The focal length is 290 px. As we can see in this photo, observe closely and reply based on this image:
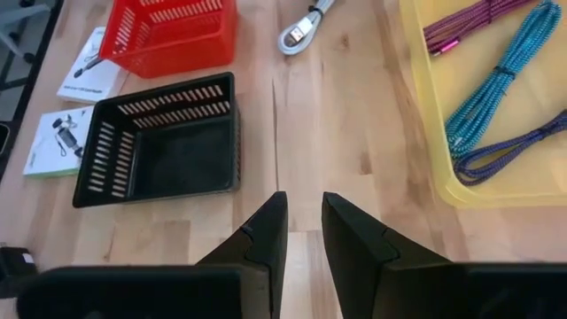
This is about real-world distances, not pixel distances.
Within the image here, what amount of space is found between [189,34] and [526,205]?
1.313 ft

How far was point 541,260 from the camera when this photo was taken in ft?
0.665

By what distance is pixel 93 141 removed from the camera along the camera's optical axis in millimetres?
282

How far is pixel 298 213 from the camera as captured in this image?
25.7cm

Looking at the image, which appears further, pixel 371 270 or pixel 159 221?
pixel 159 221

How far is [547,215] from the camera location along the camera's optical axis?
0.694ft

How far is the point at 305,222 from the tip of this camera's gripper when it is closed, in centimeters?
14.9

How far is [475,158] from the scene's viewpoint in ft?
0.757

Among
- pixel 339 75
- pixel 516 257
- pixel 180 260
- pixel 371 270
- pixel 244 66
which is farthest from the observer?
pixel 244 66

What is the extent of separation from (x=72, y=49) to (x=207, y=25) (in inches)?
9.01

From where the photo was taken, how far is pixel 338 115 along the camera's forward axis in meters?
0.283

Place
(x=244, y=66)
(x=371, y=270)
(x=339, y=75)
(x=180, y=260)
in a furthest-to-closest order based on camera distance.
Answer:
(x=244, y=66) > (x=339, y=75) > (x=180, y=260) > (x=371, y=270)

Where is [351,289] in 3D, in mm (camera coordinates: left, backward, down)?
(-18, -76, 34)

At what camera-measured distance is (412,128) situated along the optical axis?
260 millimetres

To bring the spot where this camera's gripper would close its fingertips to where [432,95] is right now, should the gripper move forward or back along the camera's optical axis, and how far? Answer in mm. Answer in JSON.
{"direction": "forward", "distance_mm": 98}

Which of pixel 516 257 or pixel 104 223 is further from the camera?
pixel 104 223

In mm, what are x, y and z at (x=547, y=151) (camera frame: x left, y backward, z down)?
(-212, -227, -7)

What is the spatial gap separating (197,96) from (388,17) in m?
0.222

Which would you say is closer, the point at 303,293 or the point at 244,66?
the point at 303,293

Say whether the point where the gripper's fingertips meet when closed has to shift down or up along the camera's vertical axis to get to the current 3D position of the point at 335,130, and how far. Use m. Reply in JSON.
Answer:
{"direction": "up", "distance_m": 0.046}

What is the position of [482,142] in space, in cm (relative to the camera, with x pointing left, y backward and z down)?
(-16.9, -24.1, -1.4)

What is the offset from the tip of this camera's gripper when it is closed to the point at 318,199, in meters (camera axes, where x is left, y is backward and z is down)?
(-0.022, -0.148, 0.018)

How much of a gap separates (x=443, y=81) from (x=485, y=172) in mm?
95

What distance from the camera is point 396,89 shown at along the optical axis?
0.278 meters

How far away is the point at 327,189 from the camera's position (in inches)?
10.19

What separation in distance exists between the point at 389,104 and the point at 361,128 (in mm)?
37

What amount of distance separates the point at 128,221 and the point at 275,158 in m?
0.166
